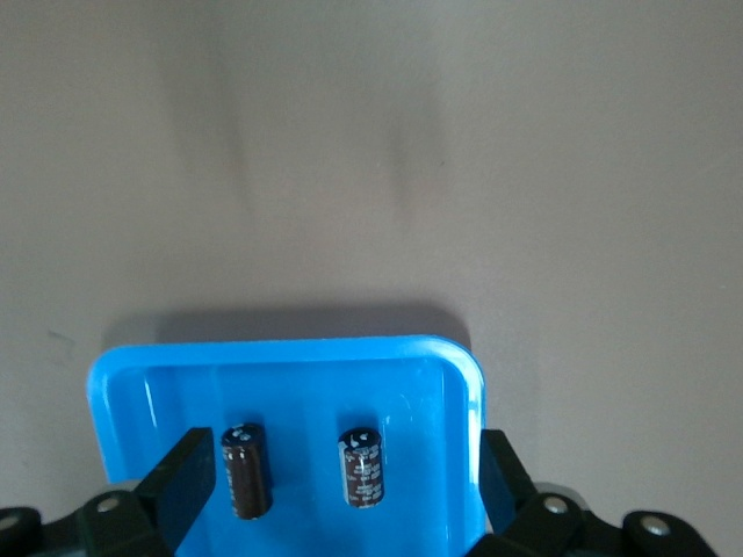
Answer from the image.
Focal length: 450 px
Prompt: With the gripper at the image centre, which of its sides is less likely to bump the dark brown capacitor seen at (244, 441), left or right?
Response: right

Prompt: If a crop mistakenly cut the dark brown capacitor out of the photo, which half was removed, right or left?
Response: left

